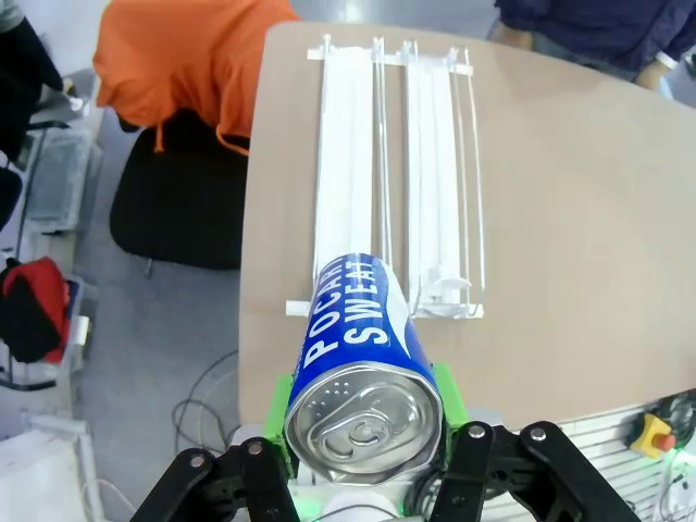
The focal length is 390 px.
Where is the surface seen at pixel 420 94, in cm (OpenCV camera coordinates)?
(10.2, -24.7, 52.2)

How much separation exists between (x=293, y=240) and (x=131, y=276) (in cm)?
113.8

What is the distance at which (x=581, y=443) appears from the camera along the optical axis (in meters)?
0.616

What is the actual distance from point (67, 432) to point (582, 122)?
6.153 feet

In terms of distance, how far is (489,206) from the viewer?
0.511 meters

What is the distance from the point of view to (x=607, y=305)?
20.00 inches

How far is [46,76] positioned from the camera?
1183 mm

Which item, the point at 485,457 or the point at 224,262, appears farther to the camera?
the point at 224,262

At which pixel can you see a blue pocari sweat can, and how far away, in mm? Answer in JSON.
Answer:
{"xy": [359, 325], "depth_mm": 129}

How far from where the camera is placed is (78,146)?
4.028 feet

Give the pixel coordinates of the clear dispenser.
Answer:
[396,164]

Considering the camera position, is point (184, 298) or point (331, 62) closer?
point (331, 62)

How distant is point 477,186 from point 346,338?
0.449 m

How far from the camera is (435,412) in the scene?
11.0 cm

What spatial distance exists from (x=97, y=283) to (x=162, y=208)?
63.7cm

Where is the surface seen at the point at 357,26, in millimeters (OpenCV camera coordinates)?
(13, -372, 533)

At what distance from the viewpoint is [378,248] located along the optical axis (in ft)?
1.601

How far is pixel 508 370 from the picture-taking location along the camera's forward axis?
0.486 meters

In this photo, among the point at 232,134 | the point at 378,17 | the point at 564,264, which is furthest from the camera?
the point at 378,17
